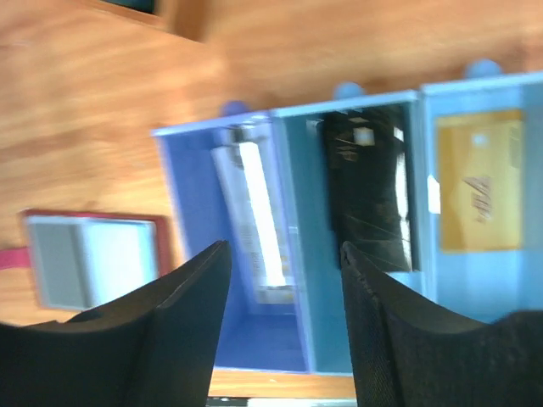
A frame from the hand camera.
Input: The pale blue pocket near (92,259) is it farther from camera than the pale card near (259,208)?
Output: Yes.
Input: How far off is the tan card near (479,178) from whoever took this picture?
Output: ~235 millimetres.
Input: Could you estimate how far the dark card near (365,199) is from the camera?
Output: ~253 millimetres.
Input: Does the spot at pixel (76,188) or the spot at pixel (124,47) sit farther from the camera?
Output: The spot at pixel (76,188).
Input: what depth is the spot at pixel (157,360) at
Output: ~74 millimetres.
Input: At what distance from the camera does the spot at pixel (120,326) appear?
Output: ~63 millimetres.
